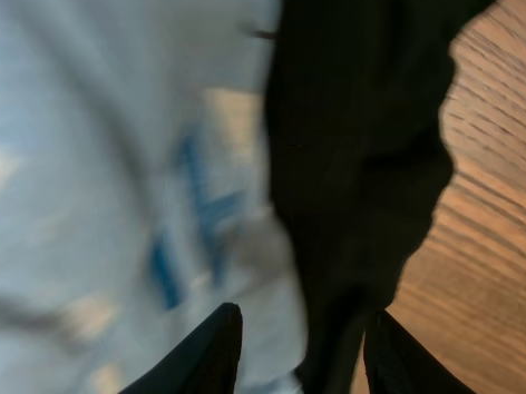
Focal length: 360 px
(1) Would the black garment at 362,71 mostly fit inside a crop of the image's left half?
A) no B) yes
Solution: A
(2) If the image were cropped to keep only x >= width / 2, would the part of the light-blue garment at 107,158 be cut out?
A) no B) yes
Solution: B
